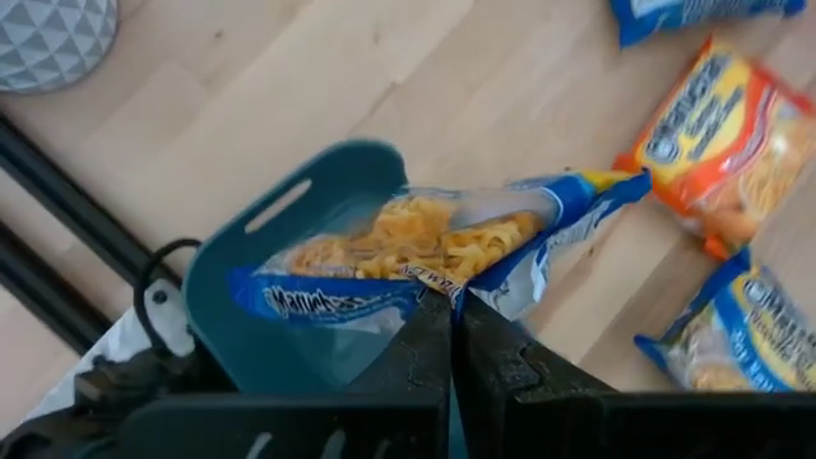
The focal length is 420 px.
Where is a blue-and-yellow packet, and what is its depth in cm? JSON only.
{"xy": [737, 343], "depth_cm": 28.0}
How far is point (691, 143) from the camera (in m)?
0.282
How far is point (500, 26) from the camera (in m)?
0.313
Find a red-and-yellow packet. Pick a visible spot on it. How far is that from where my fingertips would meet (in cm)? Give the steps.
Where the fingertips would meet: at (449, 306), depth ~ 11.0 cm
Red-and-yellow packet: at (727, 142), depth ~ 28.4 cm
Forward = object depth - fingertip depth = 28.4 - 11.0 = 17.4 cm
Right of the fingertips ~ 20.9 cm
Down from the fingertips ~ -8.3 cm
Total distance = sqrt(forward**2 + right**2 + down**2) = sqrt(17.4**2 + 20.9**2 + (-8.3)**2) = 28.4 cm
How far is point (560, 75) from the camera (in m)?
0.313
